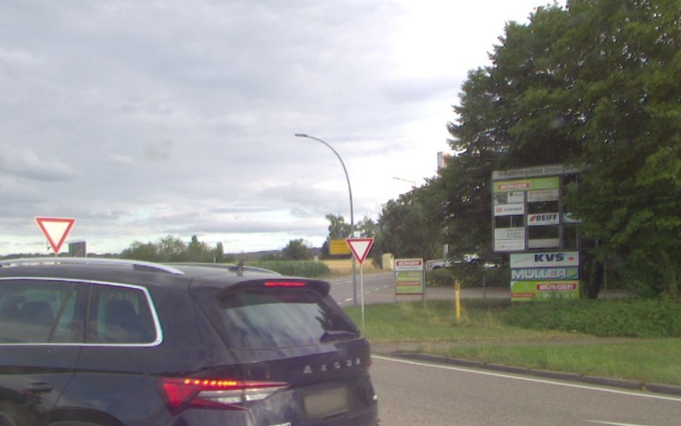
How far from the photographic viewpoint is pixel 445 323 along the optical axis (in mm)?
21427

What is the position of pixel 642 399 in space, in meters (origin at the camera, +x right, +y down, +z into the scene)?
(4.10, 2.44, 9.08)

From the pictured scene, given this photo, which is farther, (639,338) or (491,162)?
(491,162)

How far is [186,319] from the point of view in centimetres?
327

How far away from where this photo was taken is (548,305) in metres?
20.8

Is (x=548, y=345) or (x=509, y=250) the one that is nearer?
(x=548, y=345)

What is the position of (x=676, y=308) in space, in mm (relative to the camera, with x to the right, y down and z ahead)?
(9255, 2553, 18715)

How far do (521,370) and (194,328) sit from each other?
30.8ft

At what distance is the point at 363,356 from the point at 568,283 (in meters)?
22.8

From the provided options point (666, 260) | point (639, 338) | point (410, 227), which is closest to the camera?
point (639, 338)

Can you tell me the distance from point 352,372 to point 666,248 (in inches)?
728

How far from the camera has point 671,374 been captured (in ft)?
34.0

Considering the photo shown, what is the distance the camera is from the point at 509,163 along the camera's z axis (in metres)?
25.7

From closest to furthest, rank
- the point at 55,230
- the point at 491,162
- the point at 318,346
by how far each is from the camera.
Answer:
the point at 318,346, the point at 55,230, the point at 491,162

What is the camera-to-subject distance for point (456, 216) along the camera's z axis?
29.1m

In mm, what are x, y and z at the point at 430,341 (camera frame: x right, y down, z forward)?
(2293, 3153, 17046)

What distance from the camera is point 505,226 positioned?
28.1m

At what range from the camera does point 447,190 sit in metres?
27.6

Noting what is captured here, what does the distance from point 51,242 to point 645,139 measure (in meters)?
16.7

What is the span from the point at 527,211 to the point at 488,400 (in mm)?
18013

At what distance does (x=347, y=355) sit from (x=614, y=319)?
16900mm

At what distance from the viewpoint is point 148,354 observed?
3224 mm

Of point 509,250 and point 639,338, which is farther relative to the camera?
point 509,250
